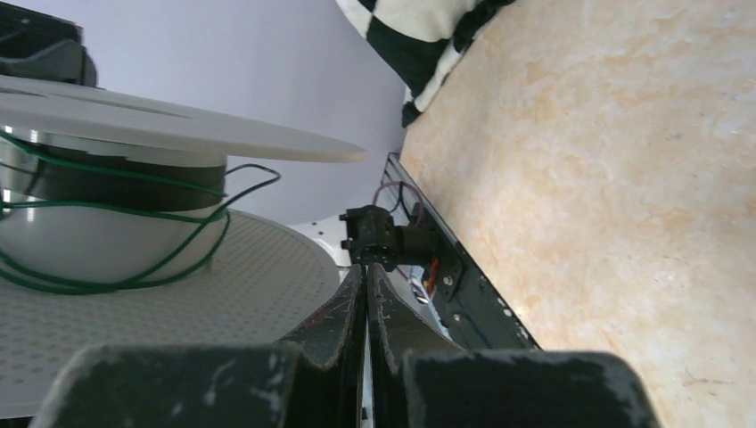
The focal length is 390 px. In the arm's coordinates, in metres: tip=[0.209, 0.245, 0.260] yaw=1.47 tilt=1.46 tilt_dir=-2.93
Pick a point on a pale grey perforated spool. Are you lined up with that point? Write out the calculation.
Pale grey perforated spool: pixel (268, 281)
Spot straight below the gripper: right of the picture
Error right in the picture ≈ -0.035 m
Error up in the picture ≈ -0.001 m
Picture right, in the arm's axes = (cos(yaw), sin(yaw)) = (cos(1.47), sin(1.47)) = (0.101, 0.995)
Picture up, in the arm's axes = (-sin(yaw), cos(yaw)) = (-0.995, 0.101)
Move = error right × picture right + error up × picture up = -0.035 × (0.101, 0.995) + (-0.001) × (-0.995, 0.101) = (-0.003, -0.035) m
Goal = tip + move = (0.209, 0.245) + (-0.003, -0.035) = (0.206, 0.210) m
Distance to move = √((-0.003)² + (-0.035)²) = 0.035 m
Lined up (within 0.02 m)? 0.035 ≥ 0.02, so no
